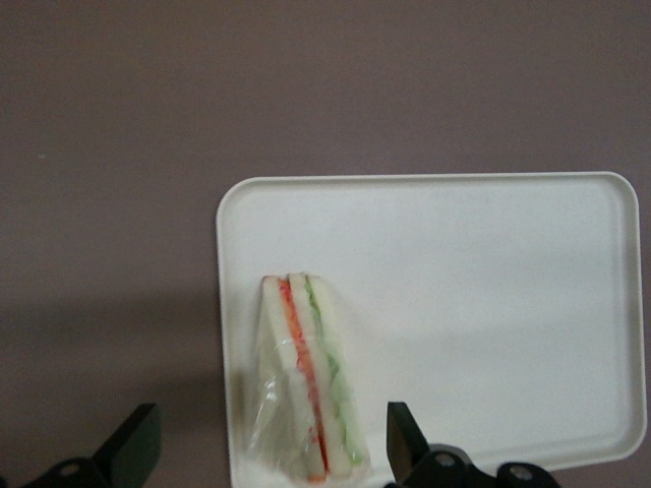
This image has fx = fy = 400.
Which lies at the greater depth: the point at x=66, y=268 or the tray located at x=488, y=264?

the tray located at x=488, y=264

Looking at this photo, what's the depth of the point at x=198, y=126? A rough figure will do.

302 mm

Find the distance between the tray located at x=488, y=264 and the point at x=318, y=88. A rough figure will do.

206 mm

